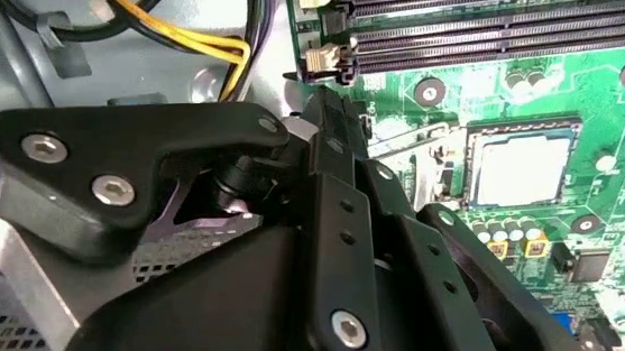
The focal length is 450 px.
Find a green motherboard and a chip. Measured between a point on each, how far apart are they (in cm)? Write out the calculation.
Green motherboard: at (496, 55), depth ≈ 15.5 cm
Chip: at (516, 162), depth ≈ 18.1 cm
Gap in the image plane ≈ 4.0 cm
Depth gap = 18.1 - 15.5 = 2.6 cm
Distance = sqrt(gap in the image plane^2 + depth gap^2) = sqrt(4.0^2 + 2.6^2) = 4.8 cm
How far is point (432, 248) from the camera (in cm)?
10.3
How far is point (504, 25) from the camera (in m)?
0.149
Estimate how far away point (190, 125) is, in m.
0.101
